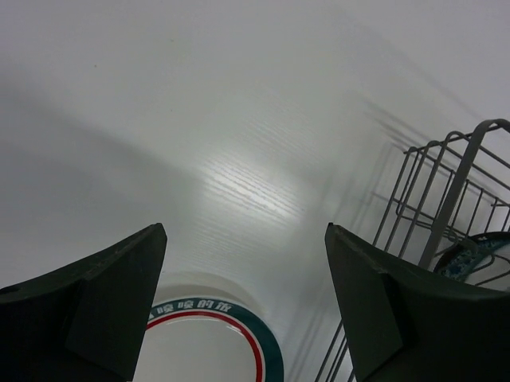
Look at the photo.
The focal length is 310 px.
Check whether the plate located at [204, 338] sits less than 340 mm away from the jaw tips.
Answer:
Yes.
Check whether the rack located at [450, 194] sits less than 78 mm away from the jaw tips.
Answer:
No.
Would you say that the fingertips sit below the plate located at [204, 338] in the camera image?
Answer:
No.
